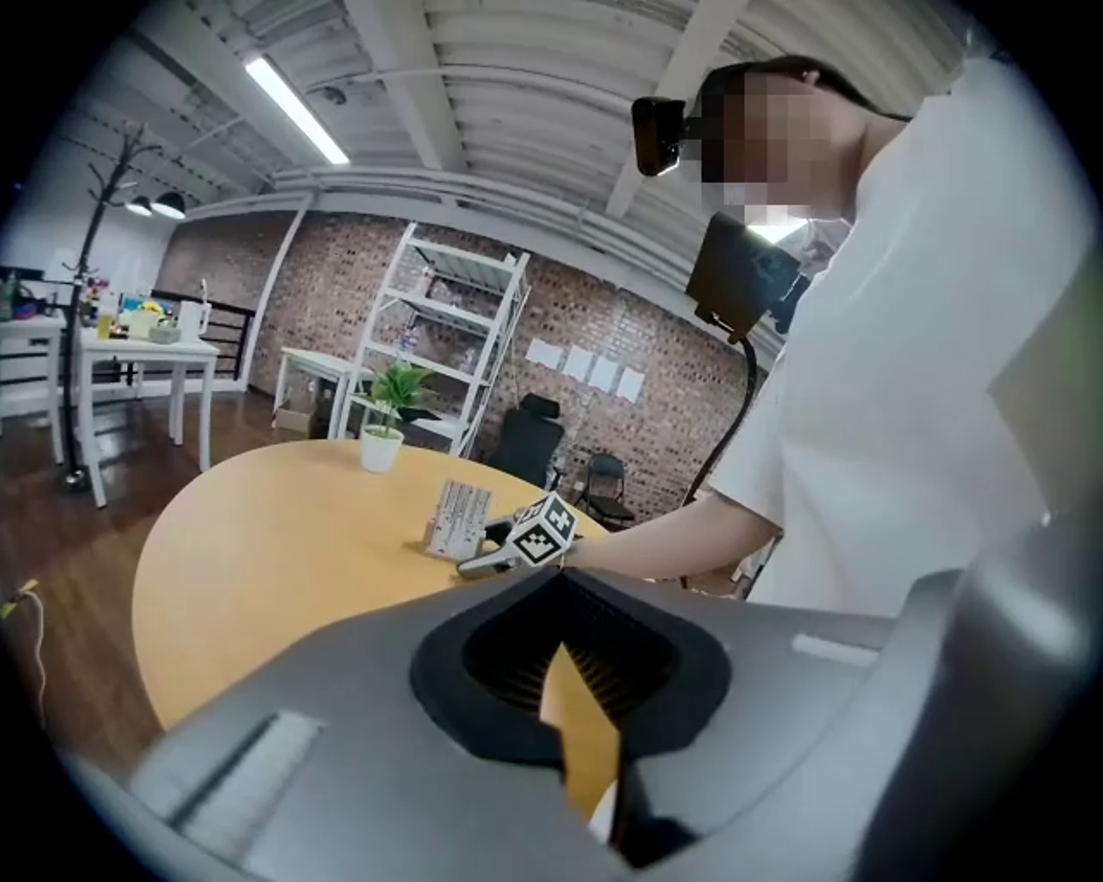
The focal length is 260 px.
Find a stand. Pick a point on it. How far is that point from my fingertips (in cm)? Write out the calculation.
Where the fingertips would meet: at (575, 557), depth ≈ 11.0 cm
Stand: at (461, 519), depth ≈ 44.6 cm
Ahead = object depth − fingertip depth = 44.6 − 11.0 = 33.6 cm
Right of the fingertips ≈ -18.5 cm
Down from the fingertips ≈ 9.5 cm
Total distance = √(ahead² + right² + down²) = √(33.6² + (-18.5)² + 9.5²) = 39.5 cm
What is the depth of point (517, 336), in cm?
263.4
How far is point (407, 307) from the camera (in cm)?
245.9
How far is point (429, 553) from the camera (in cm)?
42.3
